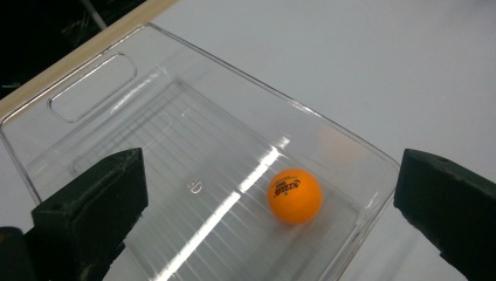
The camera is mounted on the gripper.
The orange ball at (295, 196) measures 3.7 cm across.
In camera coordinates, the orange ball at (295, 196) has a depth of 17.2 cm.
